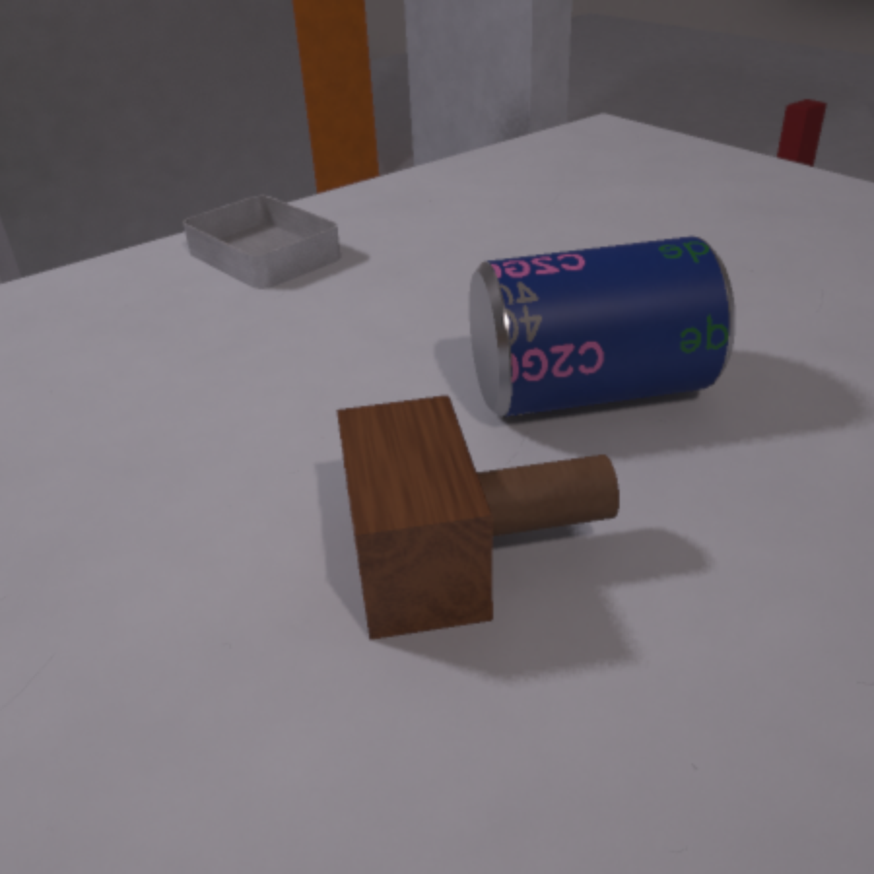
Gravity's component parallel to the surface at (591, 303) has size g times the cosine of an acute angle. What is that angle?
45°.
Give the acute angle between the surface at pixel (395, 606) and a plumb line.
0°.
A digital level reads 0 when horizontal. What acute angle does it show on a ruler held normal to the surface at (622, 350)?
10°.
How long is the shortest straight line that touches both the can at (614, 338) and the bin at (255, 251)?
17.4cm.
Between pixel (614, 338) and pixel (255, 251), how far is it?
31.9cm.
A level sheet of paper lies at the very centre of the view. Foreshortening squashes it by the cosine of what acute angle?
55°.
